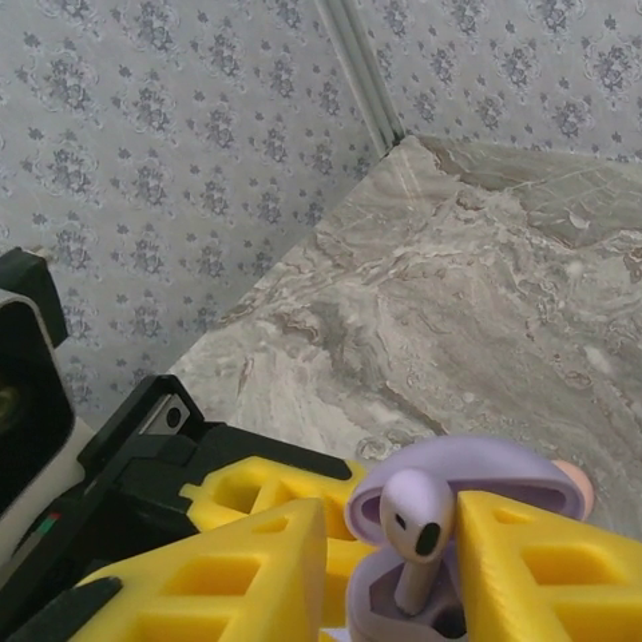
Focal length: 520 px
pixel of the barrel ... barrel not found
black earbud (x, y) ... no black earbud in this image
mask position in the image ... mask not found
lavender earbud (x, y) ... <416, 519>
